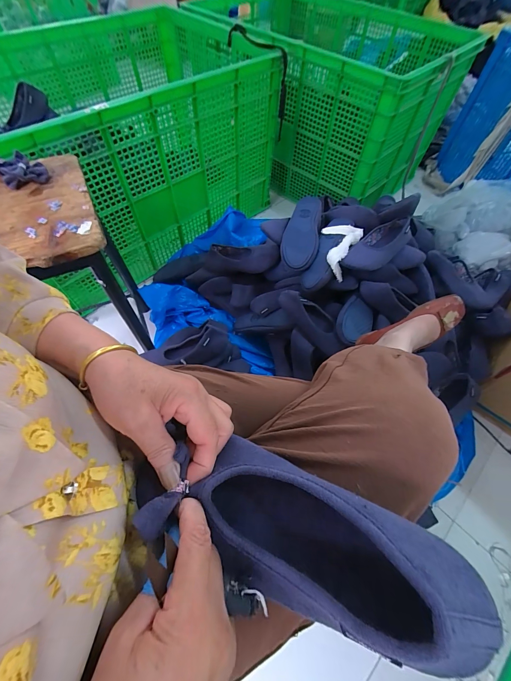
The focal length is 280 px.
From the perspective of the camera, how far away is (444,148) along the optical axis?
1535mm

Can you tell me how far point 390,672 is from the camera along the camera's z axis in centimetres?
57.4

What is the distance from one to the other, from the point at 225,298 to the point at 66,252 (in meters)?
0.578

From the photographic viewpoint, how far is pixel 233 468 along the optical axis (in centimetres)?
22.3

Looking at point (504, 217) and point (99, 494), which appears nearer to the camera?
point (99, 494)

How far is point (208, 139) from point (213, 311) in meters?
0.562

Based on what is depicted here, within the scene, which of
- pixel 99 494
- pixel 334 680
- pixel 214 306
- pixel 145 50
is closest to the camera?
pixel 99 494

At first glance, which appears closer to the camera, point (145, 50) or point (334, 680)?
point (334, 680)

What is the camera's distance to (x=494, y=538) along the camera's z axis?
2.323 feet

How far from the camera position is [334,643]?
58.7cm

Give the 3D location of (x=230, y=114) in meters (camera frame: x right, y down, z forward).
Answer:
(-0.084, -0.747, 0.922)

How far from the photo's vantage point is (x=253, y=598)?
183mm

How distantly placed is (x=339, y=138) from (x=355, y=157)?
9.9 cm

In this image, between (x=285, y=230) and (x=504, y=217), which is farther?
(x=504, y=217)

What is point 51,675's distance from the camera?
14.9 cm

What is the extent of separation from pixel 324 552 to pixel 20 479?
0.197 m

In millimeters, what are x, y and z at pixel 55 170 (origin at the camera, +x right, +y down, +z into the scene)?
(-391, -333, 546)

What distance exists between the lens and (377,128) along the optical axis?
36.15 inches

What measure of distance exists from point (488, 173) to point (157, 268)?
1612 millimetres

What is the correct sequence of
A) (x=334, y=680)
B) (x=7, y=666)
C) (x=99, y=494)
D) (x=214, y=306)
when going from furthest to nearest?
(x=214, y=306), (x=334, y=680), (x=99, y=494), (x=7, y=666)

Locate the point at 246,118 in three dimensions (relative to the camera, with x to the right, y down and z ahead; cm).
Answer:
(-3.3, -79.9, 100.5)

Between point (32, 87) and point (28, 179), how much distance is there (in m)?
0.810

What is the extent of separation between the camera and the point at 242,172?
114.1 cm
